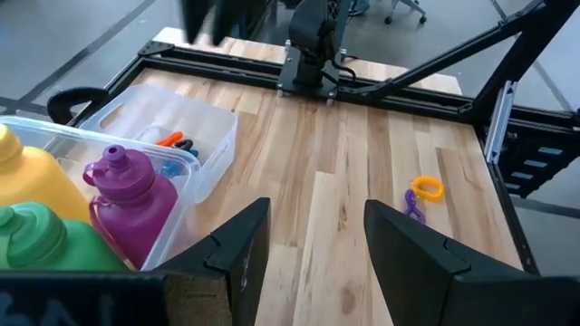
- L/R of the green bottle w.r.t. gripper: left
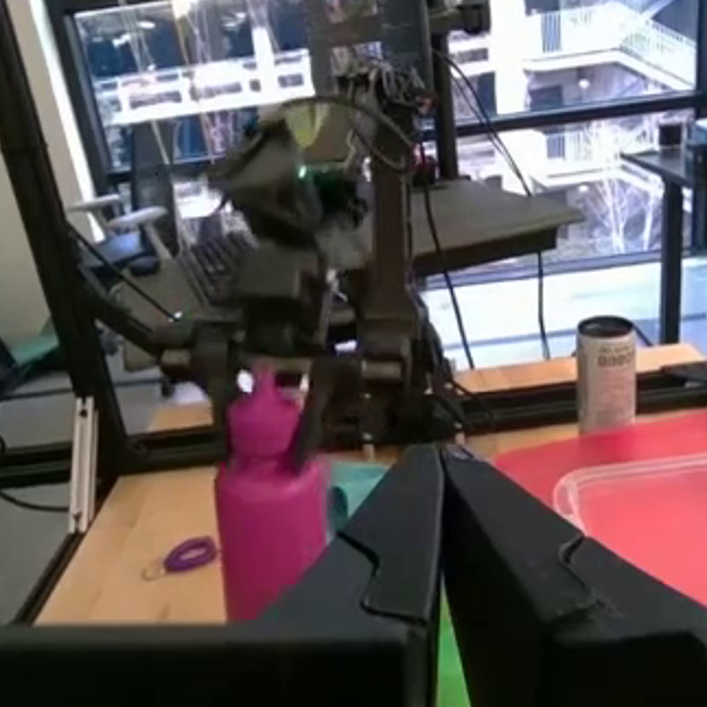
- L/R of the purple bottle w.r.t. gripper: left
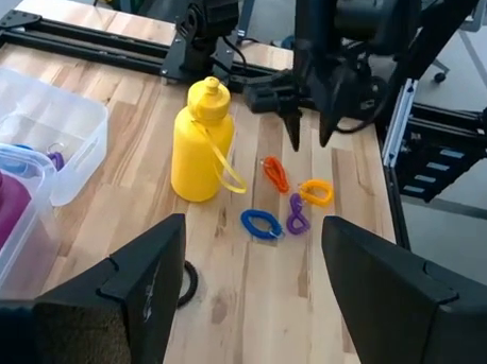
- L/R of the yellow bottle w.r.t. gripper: left
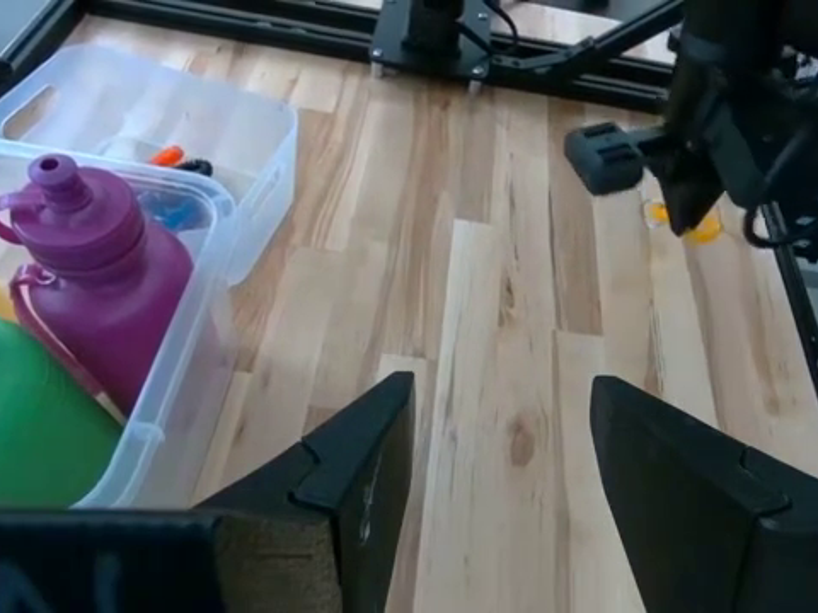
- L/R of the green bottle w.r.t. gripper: left
